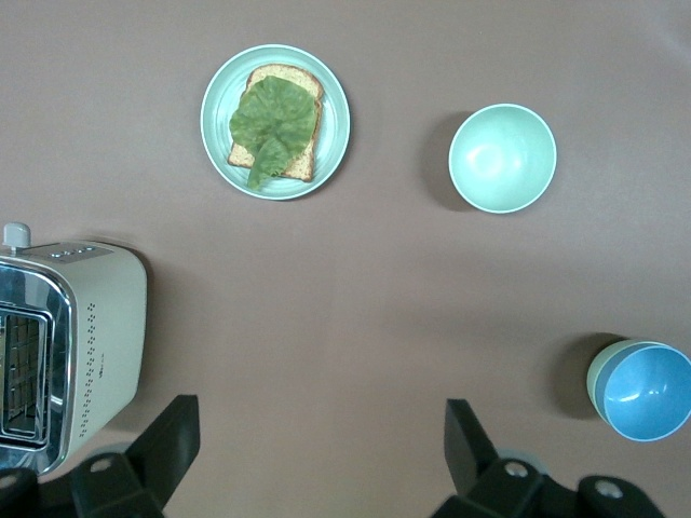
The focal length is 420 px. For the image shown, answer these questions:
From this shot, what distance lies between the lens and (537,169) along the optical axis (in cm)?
54.7

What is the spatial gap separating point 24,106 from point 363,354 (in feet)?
1.955

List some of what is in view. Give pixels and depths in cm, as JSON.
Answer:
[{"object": "blue bowl", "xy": [649, 394], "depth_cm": 60.2}, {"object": "green bowl", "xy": [596, 378], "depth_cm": 57.3}]

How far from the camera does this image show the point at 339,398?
63.7 centimetres

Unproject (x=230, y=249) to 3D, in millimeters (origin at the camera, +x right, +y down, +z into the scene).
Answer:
(-172, -20, 608)

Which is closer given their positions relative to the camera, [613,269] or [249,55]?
[249,55]

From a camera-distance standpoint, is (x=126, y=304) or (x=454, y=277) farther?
(x=454, y=277)

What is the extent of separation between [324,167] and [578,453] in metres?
0.581

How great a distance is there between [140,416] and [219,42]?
22.30 inches

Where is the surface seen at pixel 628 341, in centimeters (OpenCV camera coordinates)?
(39.7, 11.1, 58.8)

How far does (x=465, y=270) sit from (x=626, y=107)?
30.8cm

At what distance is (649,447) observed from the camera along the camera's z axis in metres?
0.638

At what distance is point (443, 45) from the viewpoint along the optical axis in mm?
558

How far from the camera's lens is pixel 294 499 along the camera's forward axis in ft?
2.183

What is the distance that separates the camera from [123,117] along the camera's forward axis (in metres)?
0.581

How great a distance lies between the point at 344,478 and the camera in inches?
25.87

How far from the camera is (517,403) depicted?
0.632 meters

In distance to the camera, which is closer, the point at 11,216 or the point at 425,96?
the point at 425,96
